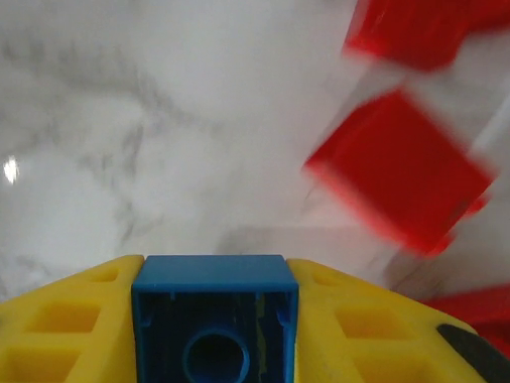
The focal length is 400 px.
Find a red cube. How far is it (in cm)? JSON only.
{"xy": [389, 161], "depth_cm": 11.0}
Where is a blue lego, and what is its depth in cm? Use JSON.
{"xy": [215, 315], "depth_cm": 7.9}
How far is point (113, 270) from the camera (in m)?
0.084
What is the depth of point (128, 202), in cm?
14.1
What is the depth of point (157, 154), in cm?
14.1
